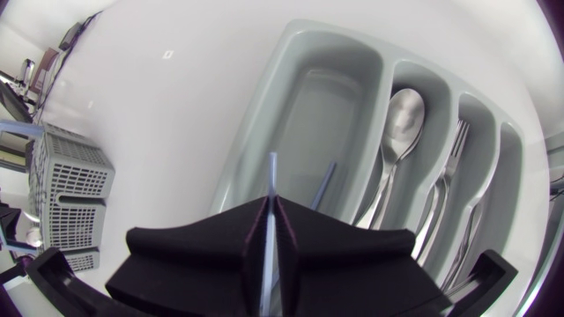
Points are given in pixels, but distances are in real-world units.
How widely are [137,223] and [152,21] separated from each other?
369mm

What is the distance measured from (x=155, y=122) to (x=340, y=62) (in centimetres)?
22.5

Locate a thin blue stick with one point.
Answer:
(270,173)

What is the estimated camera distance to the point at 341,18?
0.206 m

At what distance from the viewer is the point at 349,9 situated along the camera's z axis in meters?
0.208

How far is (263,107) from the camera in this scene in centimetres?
14.2

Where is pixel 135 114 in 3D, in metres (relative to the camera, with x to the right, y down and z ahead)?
(-0.200, -0.048, 0.236)

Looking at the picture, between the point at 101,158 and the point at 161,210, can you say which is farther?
the point at 101,158

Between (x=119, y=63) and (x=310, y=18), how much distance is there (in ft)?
1.168

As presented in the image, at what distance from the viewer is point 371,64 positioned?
13.7 centimetres

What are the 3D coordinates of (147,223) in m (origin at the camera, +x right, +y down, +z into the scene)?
(-0.156, 0.092, 0.199)

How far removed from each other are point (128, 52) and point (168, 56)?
0.142m

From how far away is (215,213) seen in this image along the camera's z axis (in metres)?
0.133

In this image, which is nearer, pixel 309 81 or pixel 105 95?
pixel 309 81

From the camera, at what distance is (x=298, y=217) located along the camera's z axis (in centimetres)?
6.5

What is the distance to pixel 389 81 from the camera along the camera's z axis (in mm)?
122

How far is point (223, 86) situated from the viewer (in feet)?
0.700

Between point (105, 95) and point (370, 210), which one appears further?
point (105, 95)
